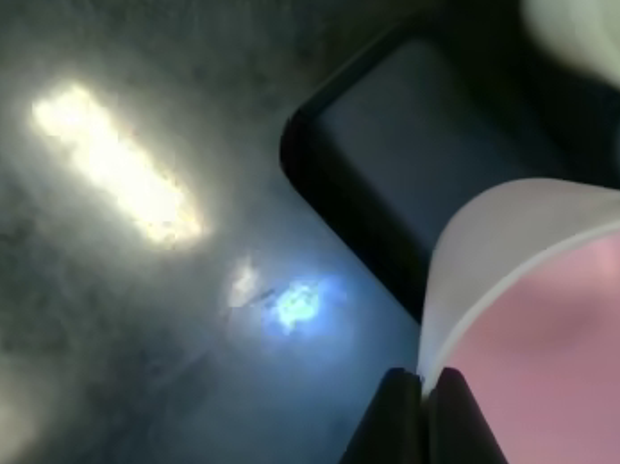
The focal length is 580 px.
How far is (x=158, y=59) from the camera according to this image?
9.83 inches

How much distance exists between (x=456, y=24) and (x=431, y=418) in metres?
0.20

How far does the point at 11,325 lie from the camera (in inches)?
11.05

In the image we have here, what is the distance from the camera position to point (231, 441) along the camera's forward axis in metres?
0.29

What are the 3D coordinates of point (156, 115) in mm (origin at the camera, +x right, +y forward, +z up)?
(-64, 256, 50)

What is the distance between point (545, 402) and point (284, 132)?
0.16m

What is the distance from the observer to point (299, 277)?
273mm

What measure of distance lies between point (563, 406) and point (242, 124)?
0.17 meters

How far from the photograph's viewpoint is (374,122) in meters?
0.25

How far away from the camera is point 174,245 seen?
0.27 metres

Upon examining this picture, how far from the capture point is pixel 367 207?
261 mm

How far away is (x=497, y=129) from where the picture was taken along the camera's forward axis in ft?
0.83

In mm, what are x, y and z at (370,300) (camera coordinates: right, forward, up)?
(30, 275, -33)

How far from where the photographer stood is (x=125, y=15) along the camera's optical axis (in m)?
0.24

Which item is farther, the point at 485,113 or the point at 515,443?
the point at 485,113

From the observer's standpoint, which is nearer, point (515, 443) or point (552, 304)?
point (515, 443)

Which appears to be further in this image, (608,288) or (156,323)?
(156,323)

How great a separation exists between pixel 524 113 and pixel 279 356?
0.16 m

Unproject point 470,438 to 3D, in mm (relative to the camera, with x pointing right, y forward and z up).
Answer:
(21, 75, -27)

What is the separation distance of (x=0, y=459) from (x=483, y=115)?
28.0 centimetres

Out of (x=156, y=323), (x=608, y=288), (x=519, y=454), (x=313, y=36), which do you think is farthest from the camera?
(x=156, y=323)

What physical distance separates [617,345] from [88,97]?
0.22m

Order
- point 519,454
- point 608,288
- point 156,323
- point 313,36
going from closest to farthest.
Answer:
point 519,454
point 608,288
point 313,36
point 156,323
